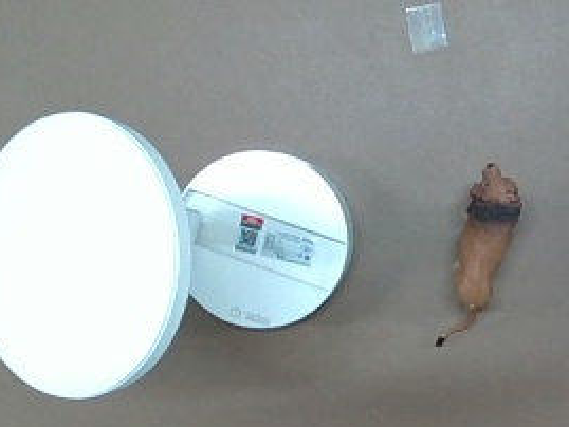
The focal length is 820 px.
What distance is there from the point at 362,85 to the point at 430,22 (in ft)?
0.20

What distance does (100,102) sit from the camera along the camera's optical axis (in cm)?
59.4

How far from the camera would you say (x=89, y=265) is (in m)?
0.34

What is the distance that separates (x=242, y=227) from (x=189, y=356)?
10.7cm

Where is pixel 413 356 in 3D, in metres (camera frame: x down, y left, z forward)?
(0.100, -0.090, 0.561)

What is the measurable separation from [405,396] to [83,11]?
34.4 centimetres

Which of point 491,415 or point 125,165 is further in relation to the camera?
point 491,415

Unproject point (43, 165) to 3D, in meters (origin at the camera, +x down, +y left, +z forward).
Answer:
(-0.019, 0.097, 0.356)

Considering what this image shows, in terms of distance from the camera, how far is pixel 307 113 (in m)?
0.57

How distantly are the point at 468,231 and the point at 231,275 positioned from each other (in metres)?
0.16

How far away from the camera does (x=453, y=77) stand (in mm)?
551

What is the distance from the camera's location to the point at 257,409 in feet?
1.91

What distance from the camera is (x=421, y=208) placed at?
0.56 meters

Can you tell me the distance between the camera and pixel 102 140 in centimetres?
34.0

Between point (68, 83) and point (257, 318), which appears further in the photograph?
point (68, 83)

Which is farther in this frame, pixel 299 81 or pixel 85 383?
pixel 299 81

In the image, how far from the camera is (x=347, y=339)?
56.9 centimetres

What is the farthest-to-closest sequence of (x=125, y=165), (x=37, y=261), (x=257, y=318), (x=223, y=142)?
(x=223, y=142), (x=257, y=318), (x=37, y=261), (x=125, y=165)

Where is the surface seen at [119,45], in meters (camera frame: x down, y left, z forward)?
(-0.113, 0.110, 0.591)

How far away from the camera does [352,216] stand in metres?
0.57

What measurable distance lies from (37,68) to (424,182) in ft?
0.91

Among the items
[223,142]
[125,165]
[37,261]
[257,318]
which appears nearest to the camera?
[125,165]

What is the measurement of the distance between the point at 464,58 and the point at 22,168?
12.14 inches
